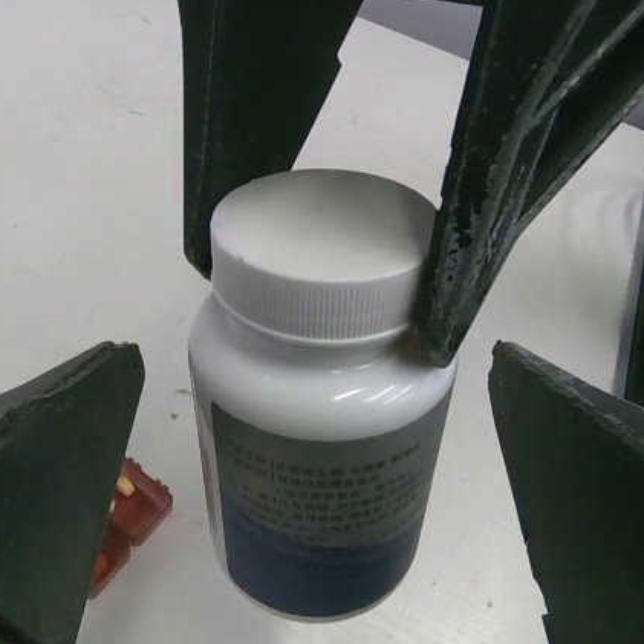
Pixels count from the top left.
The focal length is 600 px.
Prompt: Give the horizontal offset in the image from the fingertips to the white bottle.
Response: 0.2 centimeters right

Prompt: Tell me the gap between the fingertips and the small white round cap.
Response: 6.2 centimeters

